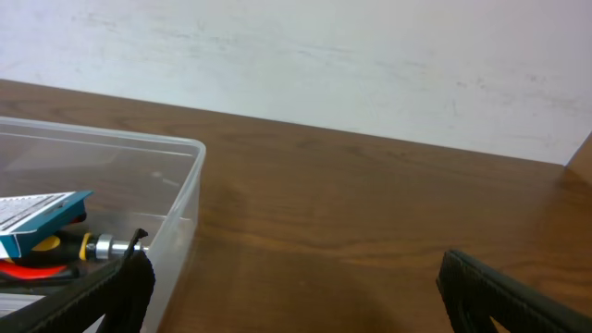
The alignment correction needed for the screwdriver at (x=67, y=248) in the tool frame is 0.197 meters to the left and 0.101 meters down.
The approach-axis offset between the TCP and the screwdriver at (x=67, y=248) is 0.131 meters.
